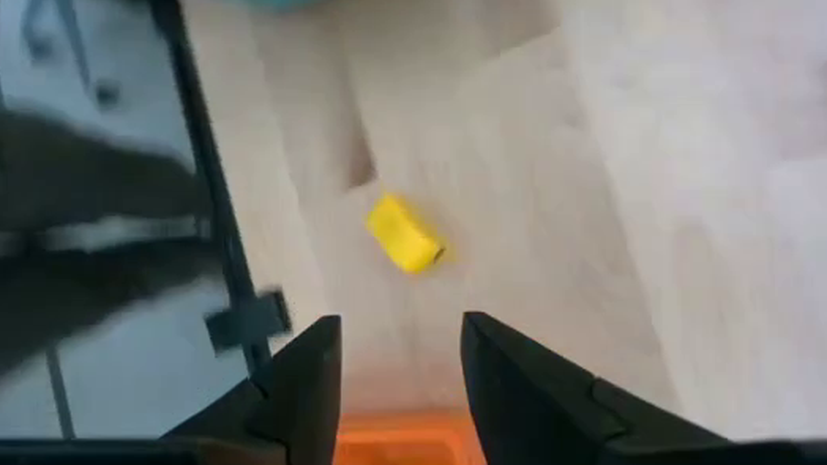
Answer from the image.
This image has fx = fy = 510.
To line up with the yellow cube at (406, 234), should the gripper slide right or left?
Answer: right
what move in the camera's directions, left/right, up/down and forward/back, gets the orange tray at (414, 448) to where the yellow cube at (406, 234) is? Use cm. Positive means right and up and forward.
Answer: (-0.7, 10.3, -2.7)
